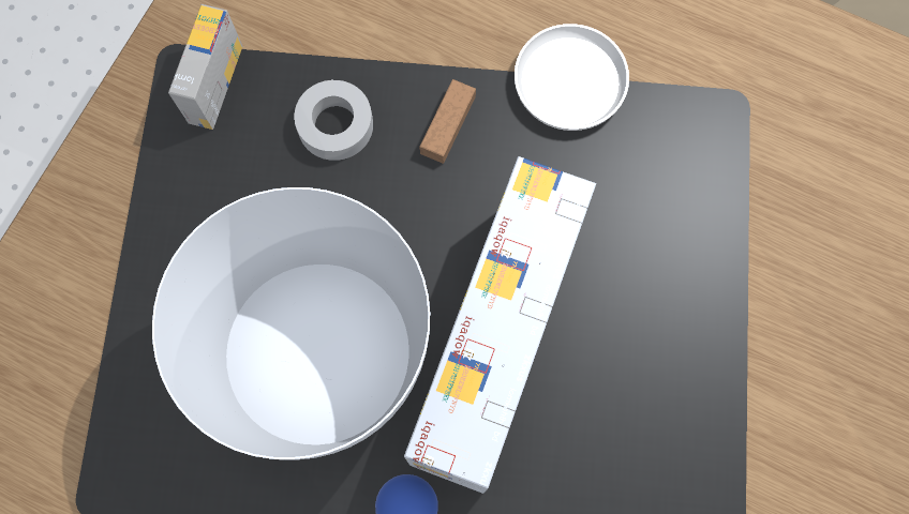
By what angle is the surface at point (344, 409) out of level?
0°.
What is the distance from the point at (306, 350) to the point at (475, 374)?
0.16 m.
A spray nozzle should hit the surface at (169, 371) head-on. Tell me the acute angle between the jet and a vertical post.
86°.
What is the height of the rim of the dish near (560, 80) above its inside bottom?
0.01 m.
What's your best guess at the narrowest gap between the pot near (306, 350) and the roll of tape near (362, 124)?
0.08 m.
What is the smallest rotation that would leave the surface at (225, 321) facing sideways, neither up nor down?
12°.
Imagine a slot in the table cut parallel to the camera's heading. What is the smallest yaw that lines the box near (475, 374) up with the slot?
20°.
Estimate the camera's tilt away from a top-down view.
15°.
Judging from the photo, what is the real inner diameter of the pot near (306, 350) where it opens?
0.17 m.
